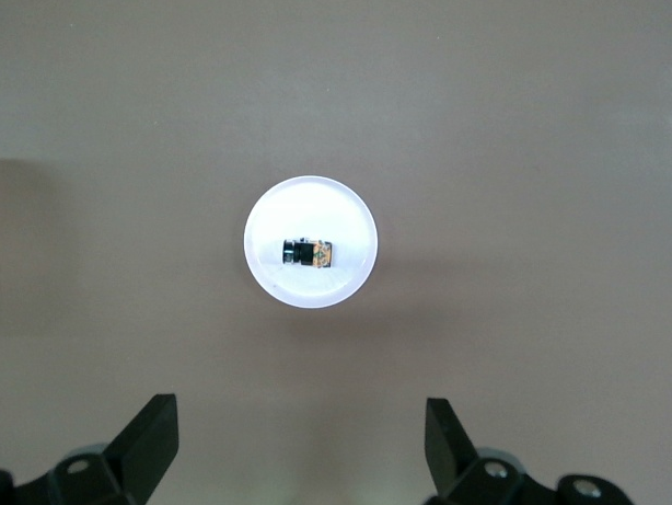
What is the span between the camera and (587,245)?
604 millimetres

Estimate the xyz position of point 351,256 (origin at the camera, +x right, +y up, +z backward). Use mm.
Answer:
(22, -6, -601)

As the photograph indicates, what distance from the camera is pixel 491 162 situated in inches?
23.04

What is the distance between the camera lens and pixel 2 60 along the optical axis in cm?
56.6

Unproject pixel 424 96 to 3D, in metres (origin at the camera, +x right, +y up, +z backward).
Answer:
(0.119, 0.210, -0.571)

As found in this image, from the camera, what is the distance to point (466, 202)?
0.59m

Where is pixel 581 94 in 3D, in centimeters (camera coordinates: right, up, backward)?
(33.2, 21.3, -57.0)

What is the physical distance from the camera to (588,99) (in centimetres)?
57.1

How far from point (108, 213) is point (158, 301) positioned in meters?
0.14

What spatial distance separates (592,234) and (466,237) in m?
0.18

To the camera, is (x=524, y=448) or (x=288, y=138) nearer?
(x=288, y=138)

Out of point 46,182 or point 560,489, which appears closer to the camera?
point 560,489

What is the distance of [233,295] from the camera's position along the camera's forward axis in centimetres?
61.9

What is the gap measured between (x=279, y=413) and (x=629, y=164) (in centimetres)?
62.0

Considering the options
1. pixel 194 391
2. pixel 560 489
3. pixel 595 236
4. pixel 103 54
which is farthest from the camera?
pixel 194 391

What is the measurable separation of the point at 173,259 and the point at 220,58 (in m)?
0.28

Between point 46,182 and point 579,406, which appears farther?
point 579,406

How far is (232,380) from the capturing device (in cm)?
64.0

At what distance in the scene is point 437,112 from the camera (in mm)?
574

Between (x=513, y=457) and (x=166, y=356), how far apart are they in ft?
1.83

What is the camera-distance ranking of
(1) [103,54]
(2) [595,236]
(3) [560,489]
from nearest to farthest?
1. (3) [560,489]
2. (1) [103,54]
3. (2) [595,236]

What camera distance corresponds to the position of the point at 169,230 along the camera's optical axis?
603 millimetres

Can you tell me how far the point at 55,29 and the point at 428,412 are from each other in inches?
26.76
